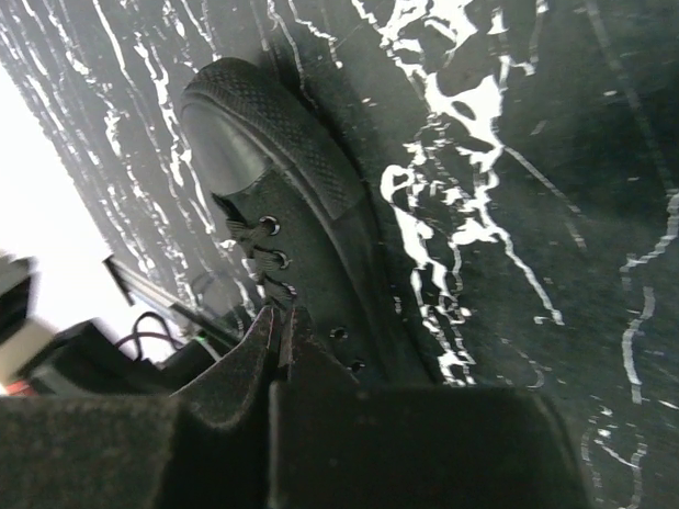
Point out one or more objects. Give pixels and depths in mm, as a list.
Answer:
- eyelets (272,224): 206 mm

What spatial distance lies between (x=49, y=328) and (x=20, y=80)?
1.284 feet

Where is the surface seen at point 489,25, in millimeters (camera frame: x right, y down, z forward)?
(44, -67, 142)

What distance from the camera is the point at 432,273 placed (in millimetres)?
220

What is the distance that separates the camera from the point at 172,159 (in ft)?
1.15

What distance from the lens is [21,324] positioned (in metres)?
0.27

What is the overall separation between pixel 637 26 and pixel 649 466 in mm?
167

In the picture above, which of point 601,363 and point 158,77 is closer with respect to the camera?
point 601,363

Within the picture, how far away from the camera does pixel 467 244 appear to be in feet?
0.64

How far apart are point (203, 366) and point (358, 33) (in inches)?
16.35

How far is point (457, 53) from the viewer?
15.3cm

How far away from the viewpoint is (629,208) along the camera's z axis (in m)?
0.14

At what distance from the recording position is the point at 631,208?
0.473 ft

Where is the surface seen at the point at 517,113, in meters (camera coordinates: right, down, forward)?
(0.055, -0.044, 0.151)

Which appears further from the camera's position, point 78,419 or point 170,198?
point 170,198

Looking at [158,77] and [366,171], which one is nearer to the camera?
[366,171]

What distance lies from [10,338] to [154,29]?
7.79 inches

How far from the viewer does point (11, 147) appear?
595 millimetres
